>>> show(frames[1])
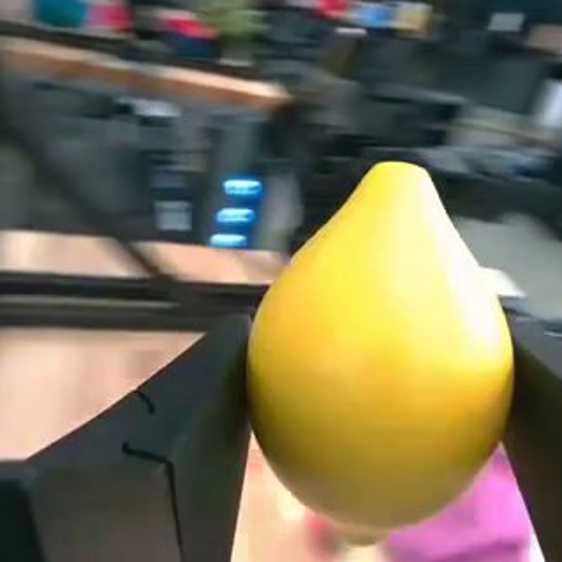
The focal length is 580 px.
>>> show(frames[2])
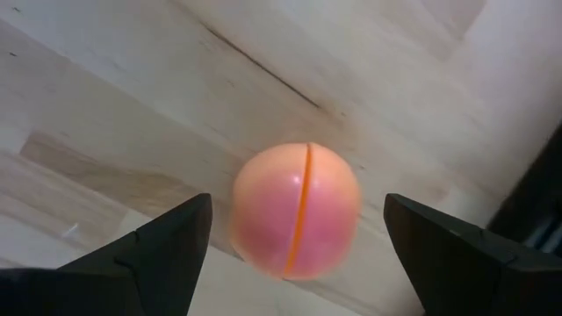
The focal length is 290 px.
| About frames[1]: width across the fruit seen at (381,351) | 4.3 cm |
